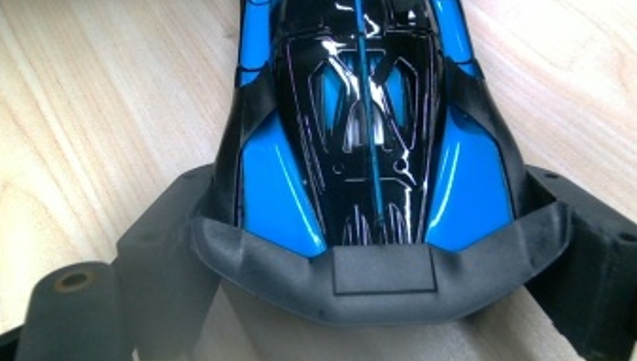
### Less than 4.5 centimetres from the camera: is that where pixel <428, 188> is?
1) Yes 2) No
2)

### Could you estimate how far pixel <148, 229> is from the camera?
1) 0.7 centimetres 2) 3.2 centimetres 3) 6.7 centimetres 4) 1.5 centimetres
3)

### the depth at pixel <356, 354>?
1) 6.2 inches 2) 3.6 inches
2)

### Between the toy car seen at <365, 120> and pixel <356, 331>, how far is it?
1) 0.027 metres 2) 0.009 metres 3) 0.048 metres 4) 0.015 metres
3)

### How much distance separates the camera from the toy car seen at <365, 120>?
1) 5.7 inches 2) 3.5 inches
2)

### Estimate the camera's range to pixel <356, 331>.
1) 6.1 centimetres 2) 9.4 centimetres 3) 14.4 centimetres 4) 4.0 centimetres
2)

